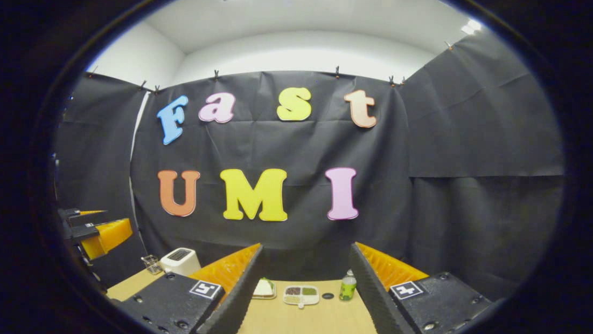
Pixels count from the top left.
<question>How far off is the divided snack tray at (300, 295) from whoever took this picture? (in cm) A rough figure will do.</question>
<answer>57</answer>
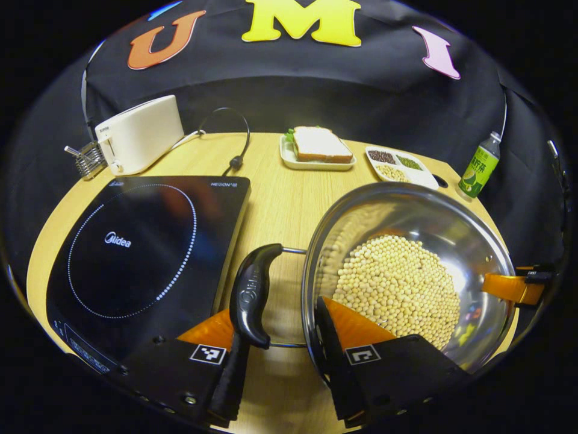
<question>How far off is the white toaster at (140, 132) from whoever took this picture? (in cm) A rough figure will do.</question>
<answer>27</answer>
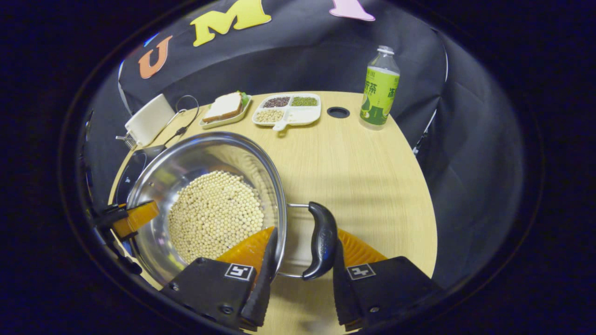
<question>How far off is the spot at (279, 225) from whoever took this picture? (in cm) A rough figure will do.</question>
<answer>11</answer>
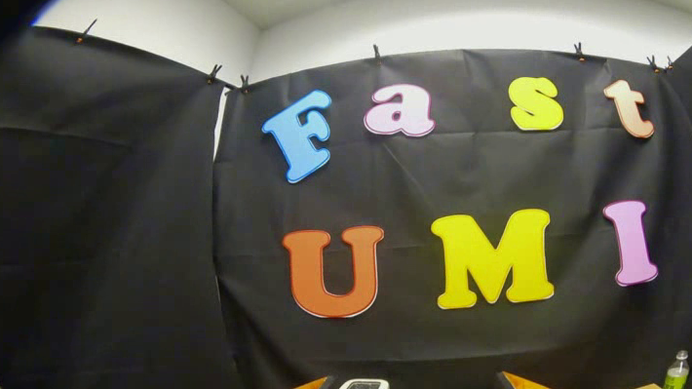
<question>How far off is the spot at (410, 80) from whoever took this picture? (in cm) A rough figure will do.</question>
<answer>101</answer>
